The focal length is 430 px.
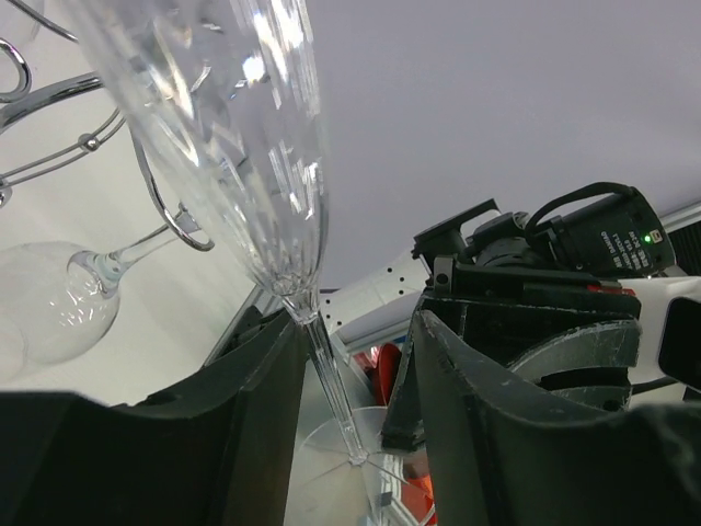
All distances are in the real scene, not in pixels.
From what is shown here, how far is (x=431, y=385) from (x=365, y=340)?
3.105 ft

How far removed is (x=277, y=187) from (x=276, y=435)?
6.2 cm

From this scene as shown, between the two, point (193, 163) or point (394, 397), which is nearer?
point (193, 163)

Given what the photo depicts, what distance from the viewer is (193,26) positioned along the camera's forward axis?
9.6cm

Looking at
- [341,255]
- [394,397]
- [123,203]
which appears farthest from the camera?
[341,255]

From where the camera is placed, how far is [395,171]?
83.7 cm

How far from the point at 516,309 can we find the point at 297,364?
0.12 m

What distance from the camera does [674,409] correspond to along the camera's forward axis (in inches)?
1.33

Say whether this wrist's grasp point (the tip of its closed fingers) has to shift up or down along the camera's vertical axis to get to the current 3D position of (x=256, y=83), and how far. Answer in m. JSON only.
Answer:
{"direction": "up", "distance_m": 0.063}

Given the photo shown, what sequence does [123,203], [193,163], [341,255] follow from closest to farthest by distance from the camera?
[193,163], [123,203], [341,255]

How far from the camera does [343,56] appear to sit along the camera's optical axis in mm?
745

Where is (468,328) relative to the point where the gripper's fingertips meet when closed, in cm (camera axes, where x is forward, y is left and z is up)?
(5.5, -5.3, -1.2)

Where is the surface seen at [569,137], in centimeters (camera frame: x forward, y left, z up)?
(76.3, -38.3, 22.7)

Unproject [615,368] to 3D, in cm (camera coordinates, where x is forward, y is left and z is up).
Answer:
(18.8, -11.5, -4.6)

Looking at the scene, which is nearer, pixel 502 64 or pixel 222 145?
pixel 222 145

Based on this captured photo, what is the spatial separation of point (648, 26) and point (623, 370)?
0.72 metres

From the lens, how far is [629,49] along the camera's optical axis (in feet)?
2.25

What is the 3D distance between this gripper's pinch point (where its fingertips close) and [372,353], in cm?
97.5

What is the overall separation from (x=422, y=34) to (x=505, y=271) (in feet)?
2.07

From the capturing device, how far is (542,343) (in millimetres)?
180

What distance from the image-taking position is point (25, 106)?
235mm

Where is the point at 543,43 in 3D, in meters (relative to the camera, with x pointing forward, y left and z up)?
(0.695, -0.308, 0.362)

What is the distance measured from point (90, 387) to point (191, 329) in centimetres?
17.9

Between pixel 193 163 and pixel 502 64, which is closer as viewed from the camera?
pixel 193 163

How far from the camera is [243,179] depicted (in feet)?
0.36

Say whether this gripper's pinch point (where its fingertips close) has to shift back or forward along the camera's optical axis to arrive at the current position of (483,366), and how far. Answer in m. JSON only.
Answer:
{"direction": "back", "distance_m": 0.057}

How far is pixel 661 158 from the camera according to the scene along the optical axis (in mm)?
760
